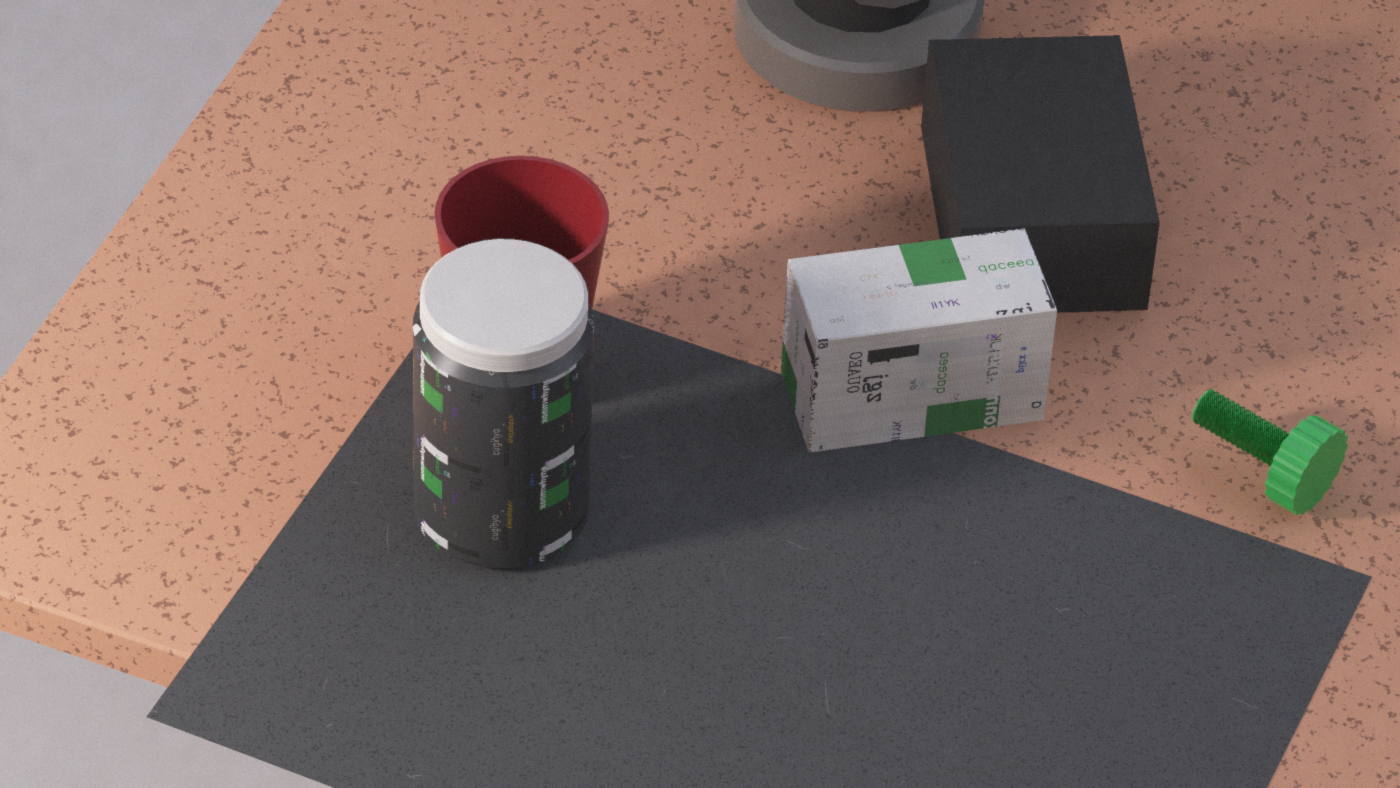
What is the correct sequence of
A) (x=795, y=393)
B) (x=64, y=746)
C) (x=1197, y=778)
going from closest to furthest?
(x=1197, y=778), (x=795, y=393), (x=64, y=746)

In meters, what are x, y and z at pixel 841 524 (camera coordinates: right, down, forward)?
(0.070, 0.065, 2.505)

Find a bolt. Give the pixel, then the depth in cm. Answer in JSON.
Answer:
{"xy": [1287, 454], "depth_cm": 249.5}

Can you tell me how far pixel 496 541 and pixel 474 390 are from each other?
102 mm

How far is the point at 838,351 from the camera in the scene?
249.3 centimetres

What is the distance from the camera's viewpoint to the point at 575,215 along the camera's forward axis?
8.290 ft

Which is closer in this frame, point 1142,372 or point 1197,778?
point 1197,778

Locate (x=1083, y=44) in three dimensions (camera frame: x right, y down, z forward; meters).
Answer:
(0.203, -0.185, 2.675)

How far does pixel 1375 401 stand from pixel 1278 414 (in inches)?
2.04

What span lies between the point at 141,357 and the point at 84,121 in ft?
4.074

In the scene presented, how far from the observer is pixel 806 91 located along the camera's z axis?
2.719 meters

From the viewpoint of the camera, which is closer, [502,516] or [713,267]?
[502,516]

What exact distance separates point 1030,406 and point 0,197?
1.364m

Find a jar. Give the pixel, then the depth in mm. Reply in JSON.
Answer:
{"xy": [502, 403], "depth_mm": 2388}

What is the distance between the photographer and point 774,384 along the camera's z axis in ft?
8.444

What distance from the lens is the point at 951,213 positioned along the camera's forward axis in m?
2.605

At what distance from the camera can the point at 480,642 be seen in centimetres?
244.0

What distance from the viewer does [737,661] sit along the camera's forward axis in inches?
95.97

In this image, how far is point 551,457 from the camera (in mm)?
2424
